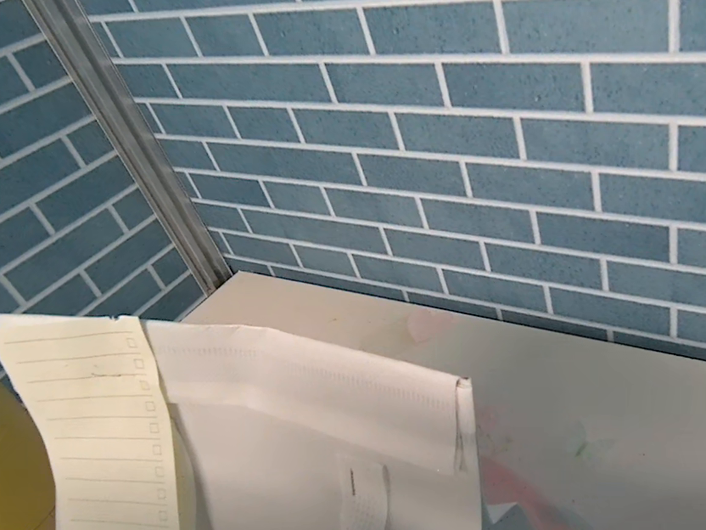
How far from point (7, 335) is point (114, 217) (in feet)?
1.688

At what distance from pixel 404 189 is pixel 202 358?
0.361m

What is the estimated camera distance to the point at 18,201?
73.1 centimetres

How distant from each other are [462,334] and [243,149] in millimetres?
313

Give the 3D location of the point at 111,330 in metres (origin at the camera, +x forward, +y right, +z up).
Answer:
(0.284, -0.096, -0.027)

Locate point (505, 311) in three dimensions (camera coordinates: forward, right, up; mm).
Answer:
(606, 167, -48)

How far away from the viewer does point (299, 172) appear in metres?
0.675

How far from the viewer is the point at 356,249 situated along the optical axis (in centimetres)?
69.9

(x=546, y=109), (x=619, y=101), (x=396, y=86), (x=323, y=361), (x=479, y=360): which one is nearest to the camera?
(x=323, y=361)

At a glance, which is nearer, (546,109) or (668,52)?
(668,52)

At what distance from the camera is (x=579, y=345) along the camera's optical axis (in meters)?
0.530

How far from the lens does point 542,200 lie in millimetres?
490

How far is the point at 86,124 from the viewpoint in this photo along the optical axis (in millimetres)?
769

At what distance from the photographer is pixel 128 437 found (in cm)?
28.8

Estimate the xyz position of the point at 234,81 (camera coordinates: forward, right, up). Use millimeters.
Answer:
(647, -108, 172)

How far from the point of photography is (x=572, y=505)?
1.328 ft

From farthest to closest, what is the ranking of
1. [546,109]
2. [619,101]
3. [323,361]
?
[546,109]
[619,101]
[323,361]

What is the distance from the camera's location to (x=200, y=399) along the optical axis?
0.886ft

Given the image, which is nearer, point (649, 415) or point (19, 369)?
point (19, 369)

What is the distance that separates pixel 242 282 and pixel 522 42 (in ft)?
1.717

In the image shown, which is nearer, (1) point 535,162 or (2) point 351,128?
(1) point 535,162

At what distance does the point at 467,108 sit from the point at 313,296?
342mm

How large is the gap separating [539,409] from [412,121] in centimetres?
26.9
